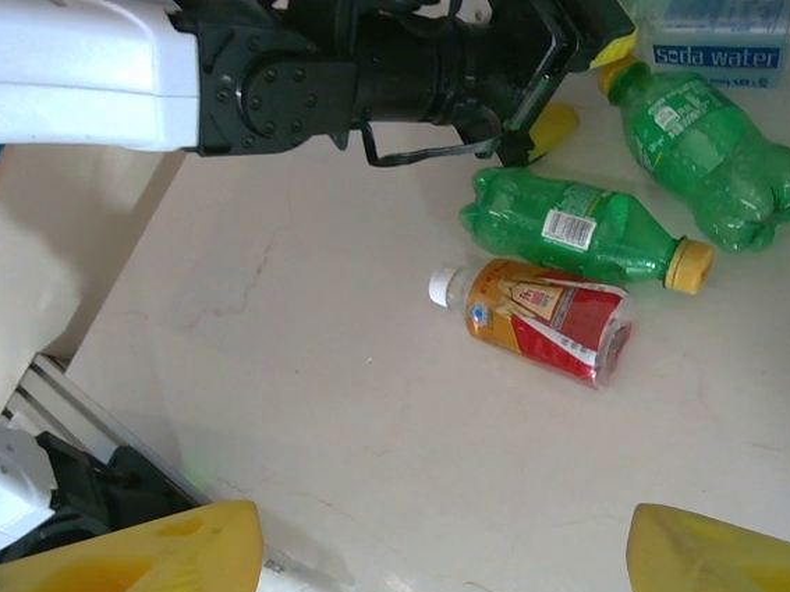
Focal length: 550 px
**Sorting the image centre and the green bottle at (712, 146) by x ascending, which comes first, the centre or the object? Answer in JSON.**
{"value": "the centre"}

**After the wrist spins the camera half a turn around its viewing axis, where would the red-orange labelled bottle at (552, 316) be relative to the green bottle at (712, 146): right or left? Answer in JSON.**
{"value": "right"}

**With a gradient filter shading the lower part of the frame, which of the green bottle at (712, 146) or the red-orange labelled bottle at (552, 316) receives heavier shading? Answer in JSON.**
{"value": "the red-orange labelled bottle"}

